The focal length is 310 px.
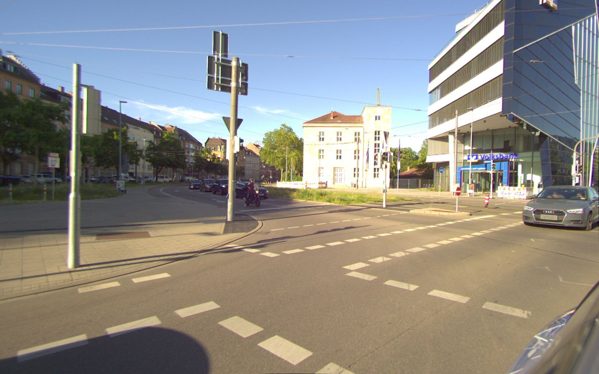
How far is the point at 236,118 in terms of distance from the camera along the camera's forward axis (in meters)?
12.2

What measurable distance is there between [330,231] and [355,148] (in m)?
54.3

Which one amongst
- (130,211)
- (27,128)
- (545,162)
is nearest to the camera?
(130,211)

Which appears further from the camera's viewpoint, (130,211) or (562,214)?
(130,211)

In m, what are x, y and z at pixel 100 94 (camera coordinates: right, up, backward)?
(-3.67, 1.61, -5.84)

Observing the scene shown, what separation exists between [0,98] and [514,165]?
211 ft

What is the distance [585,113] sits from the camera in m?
37.3

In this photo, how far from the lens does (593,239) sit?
8.13 metres

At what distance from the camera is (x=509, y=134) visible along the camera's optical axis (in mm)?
39533

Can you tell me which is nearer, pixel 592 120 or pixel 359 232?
pixel 359 232

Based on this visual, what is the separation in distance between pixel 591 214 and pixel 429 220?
4732mm

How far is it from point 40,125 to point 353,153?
1970 inches

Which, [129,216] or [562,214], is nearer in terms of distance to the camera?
[562,214]

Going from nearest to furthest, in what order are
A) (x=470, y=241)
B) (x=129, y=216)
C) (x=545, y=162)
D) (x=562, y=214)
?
(x=470, y=241) < (x=562, y=214) < (x=129, y=216) < (x=545, y=162)

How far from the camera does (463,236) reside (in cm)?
863

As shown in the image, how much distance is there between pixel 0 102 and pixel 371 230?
4747 cm

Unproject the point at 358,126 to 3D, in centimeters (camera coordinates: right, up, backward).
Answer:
(1256, 1101, -6199)

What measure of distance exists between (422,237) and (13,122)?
2270cm

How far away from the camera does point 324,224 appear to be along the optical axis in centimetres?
1130

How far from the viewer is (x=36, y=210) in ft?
43.1

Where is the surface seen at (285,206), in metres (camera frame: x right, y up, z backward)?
(-0.61, -1.38, -19.28)

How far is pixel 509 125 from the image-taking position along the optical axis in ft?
128

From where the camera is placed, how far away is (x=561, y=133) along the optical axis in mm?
34443
